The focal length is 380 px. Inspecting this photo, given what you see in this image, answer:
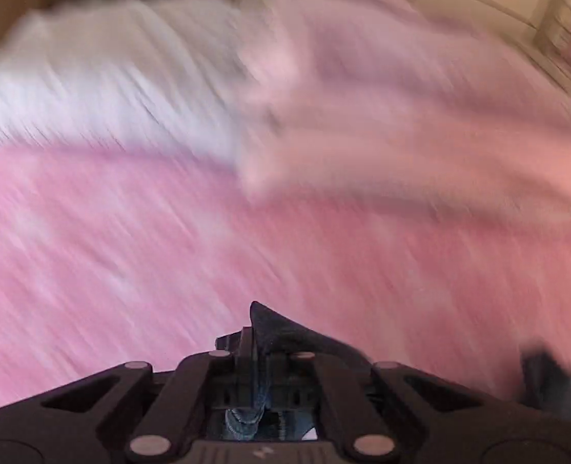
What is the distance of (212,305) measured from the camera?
44.6cm

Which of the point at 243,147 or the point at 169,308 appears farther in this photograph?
the point at 243,147

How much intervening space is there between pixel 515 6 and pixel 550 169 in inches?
58.65

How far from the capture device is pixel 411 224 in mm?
603

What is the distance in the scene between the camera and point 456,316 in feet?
1.65

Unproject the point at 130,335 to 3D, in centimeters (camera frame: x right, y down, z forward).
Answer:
(-17.5, 11.7, 39.5)

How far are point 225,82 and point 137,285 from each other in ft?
1.04

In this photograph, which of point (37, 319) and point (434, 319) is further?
point (434, 319)

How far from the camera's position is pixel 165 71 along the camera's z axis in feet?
1.68

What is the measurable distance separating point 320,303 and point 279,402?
383 millimetres

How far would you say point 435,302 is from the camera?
512 mm

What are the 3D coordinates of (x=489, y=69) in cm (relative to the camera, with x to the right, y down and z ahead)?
(34.0, -26.9, 52.5)

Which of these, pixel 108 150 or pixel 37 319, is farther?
pixel 108 150

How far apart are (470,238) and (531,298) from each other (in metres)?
0.16

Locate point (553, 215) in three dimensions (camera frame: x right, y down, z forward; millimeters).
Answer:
(523, -36, 607)

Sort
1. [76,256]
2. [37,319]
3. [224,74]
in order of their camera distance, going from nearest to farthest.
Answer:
[37,319] < [76,256] < [224,74]

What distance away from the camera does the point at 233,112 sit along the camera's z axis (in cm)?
53.5

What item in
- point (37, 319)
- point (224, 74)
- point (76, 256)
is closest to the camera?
point (37, 319)

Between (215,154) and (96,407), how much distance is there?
0.55m

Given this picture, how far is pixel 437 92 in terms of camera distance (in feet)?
1.64

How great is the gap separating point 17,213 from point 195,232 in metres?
0.27

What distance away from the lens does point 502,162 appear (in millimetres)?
550

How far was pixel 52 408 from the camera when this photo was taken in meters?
0.07
